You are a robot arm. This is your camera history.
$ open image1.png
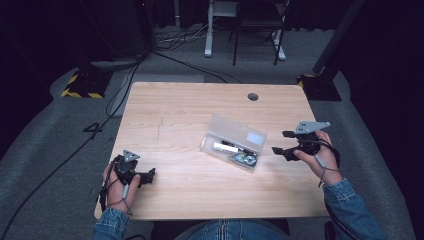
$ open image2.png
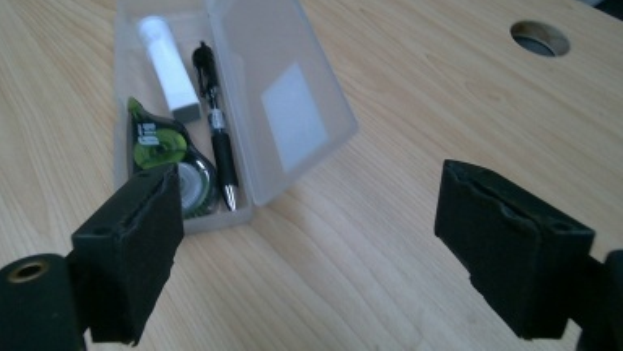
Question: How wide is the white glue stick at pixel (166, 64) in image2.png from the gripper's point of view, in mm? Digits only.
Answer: 18

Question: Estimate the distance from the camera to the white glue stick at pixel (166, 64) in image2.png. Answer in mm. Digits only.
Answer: 241

